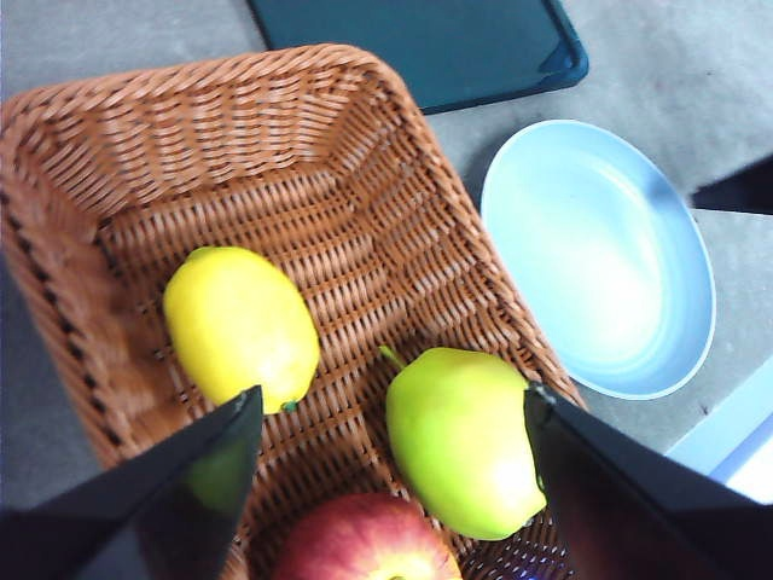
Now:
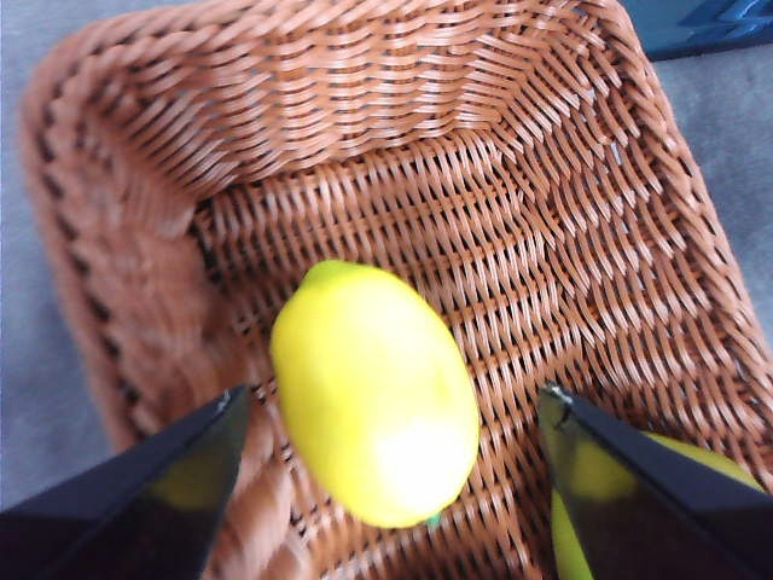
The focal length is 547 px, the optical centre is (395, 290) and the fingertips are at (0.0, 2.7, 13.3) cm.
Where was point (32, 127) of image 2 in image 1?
out of view
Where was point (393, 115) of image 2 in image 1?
[246, 152]
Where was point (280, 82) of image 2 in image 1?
[157, 129]
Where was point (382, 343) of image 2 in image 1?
[243, 291]
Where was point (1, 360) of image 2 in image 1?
out of view
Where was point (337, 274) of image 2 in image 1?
[209, 253]
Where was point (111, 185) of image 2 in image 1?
[39, 199]
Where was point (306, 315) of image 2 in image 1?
[187, 279]
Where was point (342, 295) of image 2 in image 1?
[212, 263]
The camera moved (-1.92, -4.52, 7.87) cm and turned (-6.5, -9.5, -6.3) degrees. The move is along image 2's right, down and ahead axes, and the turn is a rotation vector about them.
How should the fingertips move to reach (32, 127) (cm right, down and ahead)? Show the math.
Match in image 1: out of view, so can't triangulate
Depth by eye ≈ 13.4 cm
Right of the camera = (x − centre x) × depth / focal length = (32 − 395) × 13.4 / 547 = -8.9 cm
Down from the camera = (y − centre y) × depth / focal length = (127 − 290) × 13.4 / 547 = -4.0 cm
From the fingertips = (right, down, depth) − fingertips = (-8.9, -4.0, 13.4) − (0.0, 2.7, 13.3) = (-8.9, -6.7, 0.1) cm
Between the fingers? no
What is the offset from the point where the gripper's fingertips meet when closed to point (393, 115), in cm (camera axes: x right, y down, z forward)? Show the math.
Match in image 1: (246, 152)
Lens distortion: small
Without the rotation = (246, 152) rotated by (6.5, 9.5, 6.3) degrees = (356, 78)
Parallax in x = 356 − 393 = -37 px
Pixels from centre = 356 − 395 = -39 px
Depth = (focal length × move right − pixels from centre × move ahead) / parallax = (547 × (-1.92) − (-39) × 7.87) / (-37) = (-1050.24 − (-306.93)) / (-37) = -743.31 / (-37) = 20.1 cm
Right of the camera = (x − centre x) × depth / focal length = (393 − 395) × 20.1 / 547 = -0.1 cm
Down from the camera = (y − centre y) × depth / focal length = (115 − 290) × 20.1 / 547 = -6.4 cm
From the fingertips = (right, down, depth) − fingertips = (-0.1, -6.4, 20.1) − (0.0, 2.7, 13.3) = (-0.1, -9.1, 6.8) cm
Between the fingers? no
